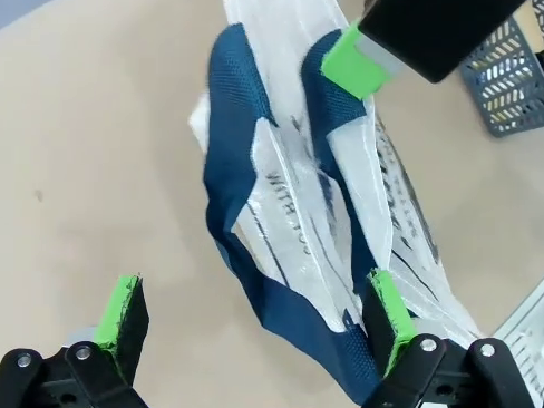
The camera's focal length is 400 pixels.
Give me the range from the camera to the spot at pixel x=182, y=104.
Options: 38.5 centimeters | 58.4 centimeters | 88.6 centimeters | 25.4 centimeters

38.5 centimeters

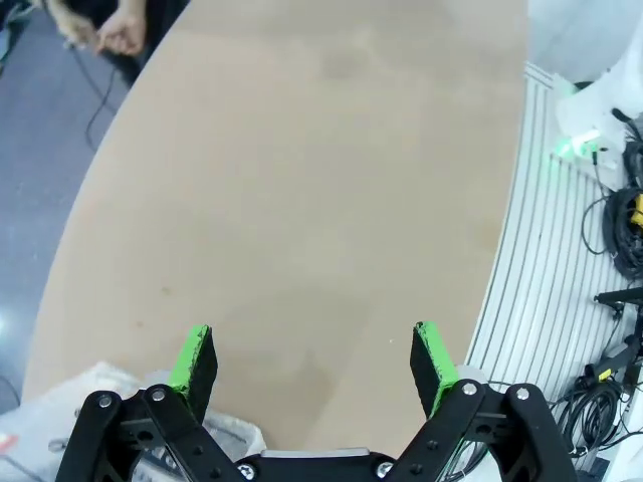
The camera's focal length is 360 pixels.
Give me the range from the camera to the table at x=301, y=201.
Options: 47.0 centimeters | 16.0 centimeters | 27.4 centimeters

47.0 centimeters

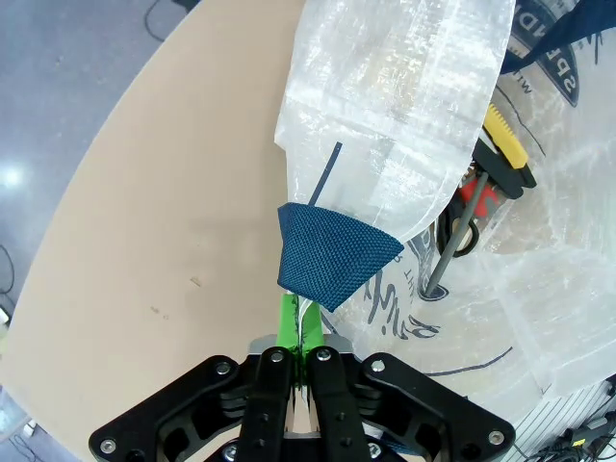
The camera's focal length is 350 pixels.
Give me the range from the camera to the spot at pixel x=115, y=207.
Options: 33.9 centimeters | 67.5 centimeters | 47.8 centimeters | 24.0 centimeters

33.9 centimeters

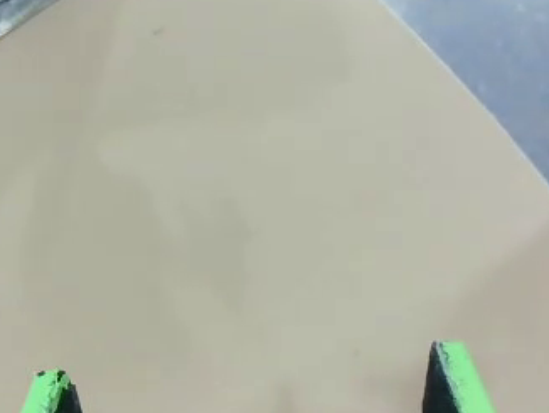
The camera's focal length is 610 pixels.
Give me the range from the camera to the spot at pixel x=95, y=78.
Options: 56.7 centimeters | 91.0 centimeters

56.7 centimeters

